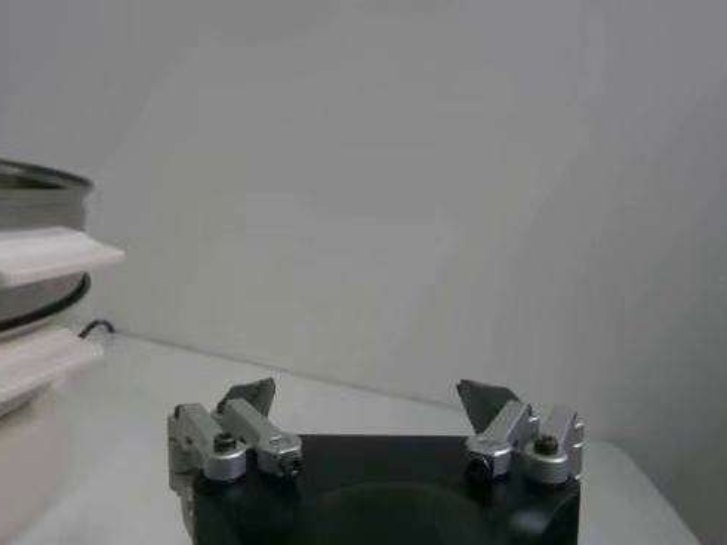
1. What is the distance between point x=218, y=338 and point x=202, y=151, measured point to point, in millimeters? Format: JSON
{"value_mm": 236}
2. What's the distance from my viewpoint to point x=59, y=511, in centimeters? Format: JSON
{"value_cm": 33}
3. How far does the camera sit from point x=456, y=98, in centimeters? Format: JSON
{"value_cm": 55}
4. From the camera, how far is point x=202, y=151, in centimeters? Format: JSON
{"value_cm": 59}
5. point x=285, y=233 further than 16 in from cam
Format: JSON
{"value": true}
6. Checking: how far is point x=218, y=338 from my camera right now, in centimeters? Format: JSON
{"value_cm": 62}
